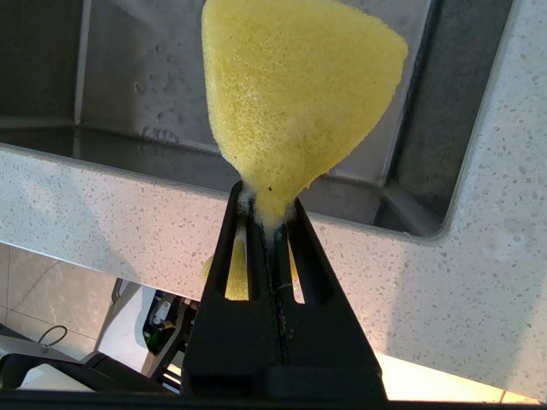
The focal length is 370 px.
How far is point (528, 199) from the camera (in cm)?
26.1
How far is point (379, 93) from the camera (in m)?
0.097
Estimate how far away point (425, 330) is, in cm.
29.7
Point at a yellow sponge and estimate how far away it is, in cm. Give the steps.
Location: (303, 57)
Endpoints: (209, 115), (381, 115)
Size in pixels = 381 - 209 = 172 px
True size ≈ 4.6 cm
Distance = focal length × true size / size in pixels = 370 × 4.6 / 172 = 9.9 cm
